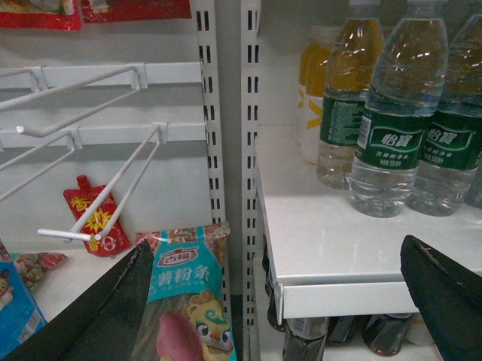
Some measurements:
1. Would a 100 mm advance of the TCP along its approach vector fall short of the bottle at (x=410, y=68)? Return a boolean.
True
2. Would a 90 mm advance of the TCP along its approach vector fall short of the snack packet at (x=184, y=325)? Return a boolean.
True
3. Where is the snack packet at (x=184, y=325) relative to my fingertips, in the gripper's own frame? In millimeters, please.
102 mm left, 329 mm down, 205 mm forward.
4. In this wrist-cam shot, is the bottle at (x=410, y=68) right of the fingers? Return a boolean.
True
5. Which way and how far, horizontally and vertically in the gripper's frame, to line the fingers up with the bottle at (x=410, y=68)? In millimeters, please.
135 mm right, 28 mm up.
